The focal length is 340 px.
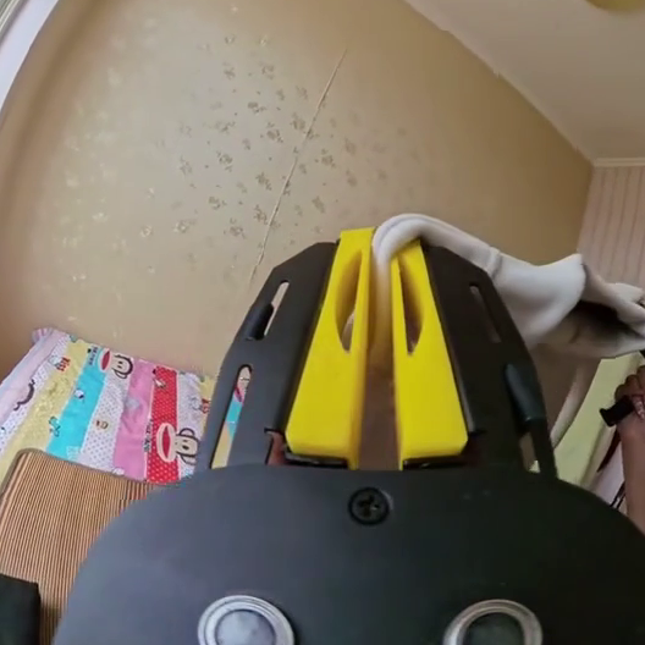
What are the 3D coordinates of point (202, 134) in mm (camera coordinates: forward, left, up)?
(1394, 592, 821)

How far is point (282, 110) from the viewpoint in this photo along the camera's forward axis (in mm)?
1459

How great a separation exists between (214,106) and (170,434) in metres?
1.419

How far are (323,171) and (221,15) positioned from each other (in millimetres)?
959

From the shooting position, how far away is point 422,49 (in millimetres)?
1506

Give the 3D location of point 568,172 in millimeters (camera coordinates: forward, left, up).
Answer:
(2171, -2043, 1171)

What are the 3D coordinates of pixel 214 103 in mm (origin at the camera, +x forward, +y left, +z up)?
(1354, 549, 972)

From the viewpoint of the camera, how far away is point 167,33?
1144mm

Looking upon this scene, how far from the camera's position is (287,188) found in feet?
5.308

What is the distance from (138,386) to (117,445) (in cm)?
38.6

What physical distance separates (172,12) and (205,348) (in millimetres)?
1653

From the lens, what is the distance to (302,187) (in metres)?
1.634

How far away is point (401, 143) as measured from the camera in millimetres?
1694

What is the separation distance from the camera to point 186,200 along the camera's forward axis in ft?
4.887

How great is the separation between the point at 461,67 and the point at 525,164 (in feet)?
2.877

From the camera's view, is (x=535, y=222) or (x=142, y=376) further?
(x=535, y=222)

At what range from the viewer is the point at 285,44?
1.326 metres

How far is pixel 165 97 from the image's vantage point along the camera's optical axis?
4.175 ft

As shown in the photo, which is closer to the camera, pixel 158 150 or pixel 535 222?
pixel 158 150

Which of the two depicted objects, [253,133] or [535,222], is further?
[535,222]

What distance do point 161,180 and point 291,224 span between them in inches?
26.28
